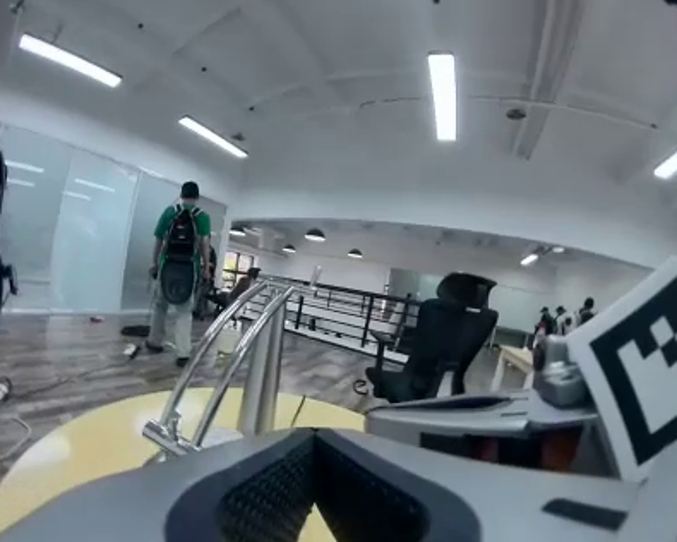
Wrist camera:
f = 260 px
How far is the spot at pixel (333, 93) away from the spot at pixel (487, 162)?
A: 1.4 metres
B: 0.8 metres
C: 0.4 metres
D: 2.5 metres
D
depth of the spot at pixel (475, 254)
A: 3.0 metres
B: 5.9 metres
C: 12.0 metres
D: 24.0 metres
B
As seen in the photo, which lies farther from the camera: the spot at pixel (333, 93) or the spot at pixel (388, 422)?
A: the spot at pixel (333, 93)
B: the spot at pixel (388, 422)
A
